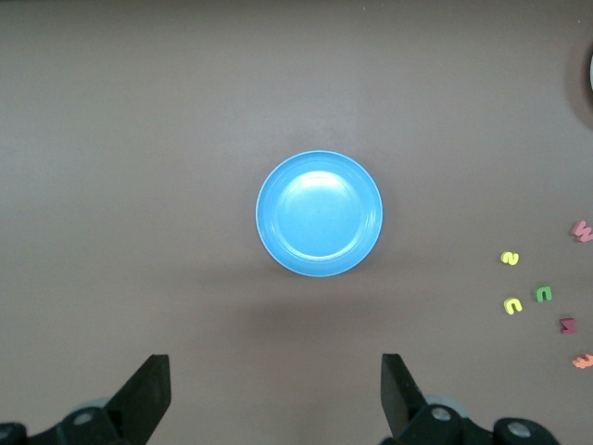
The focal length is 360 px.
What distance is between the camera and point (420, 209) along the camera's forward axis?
581 millimetres

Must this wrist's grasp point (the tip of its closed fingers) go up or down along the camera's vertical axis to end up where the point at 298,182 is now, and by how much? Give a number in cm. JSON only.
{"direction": "up", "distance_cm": 13.3}

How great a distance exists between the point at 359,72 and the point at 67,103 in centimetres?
46.9

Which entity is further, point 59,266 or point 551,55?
point 59,266

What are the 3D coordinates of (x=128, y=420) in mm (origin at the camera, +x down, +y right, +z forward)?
(63, -56, 116)

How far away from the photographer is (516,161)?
57.0 cm

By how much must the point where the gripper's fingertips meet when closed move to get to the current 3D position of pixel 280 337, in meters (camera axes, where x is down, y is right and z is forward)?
(0.126, -0.022, 0.441)

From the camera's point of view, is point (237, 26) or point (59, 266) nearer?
point (237, 26)

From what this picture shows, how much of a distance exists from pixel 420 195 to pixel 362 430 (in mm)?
416

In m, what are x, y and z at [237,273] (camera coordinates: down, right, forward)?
(0.077, -0.102, 0.596)

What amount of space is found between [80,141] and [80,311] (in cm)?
28.6

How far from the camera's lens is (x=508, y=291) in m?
0.592

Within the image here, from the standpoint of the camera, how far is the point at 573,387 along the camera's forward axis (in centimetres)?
60.5

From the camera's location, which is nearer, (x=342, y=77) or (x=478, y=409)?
(x=342, y=77)

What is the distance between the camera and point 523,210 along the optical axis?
1.896 ft

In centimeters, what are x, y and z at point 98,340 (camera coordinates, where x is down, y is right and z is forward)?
(19.6, -34.5, 61.2)

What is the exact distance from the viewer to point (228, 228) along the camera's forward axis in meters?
0.589

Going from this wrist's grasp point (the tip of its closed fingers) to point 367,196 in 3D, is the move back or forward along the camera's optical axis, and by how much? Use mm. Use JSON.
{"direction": "forward", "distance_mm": 403}

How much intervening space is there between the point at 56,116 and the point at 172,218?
0.248m

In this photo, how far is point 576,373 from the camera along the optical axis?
0.603m

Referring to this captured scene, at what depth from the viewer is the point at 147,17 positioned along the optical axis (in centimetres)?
55.6

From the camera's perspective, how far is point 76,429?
98 mm

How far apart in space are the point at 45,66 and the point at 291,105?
39.6cm

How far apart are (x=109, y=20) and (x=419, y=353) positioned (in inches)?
28.95

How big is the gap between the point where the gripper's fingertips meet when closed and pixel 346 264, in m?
0.416
